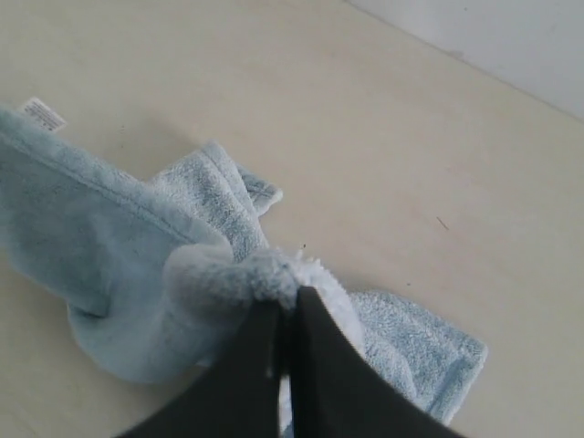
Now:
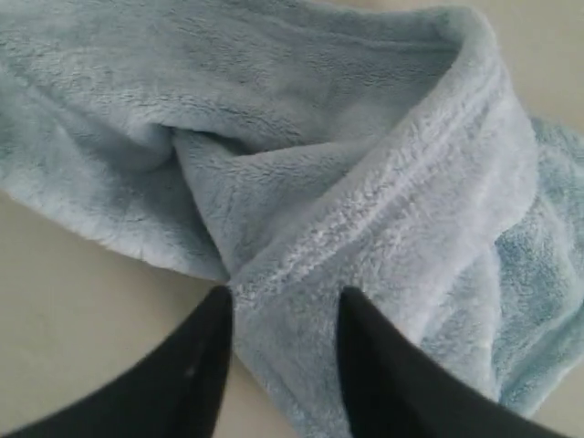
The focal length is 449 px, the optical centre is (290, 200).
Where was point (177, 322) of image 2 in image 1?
on the gripper
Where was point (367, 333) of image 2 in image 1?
on the gripper
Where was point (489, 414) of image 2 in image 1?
on the gripper
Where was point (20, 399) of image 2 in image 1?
out of view
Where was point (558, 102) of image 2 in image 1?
[421, 265]
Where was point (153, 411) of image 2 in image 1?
on the gripper
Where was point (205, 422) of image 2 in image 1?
on the gripper
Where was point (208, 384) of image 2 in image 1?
on the gripper
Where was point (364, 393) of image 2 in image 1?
on the gripper
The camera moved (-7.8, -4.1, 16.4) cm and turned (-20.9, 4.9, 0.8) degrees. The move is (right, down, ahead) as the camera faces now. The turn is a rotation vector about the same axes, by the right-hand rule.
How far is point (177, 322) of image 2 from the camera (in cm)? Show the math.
Same point in image 1: it moves with the camera, so can't triangulate
Depth by eye ≈ 9.4 cm
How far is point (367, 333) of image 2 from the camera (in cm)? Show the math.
Same point in image 1: it moves with the camera, so can't triangulate
Depth by eye ≈ 10.1 cm
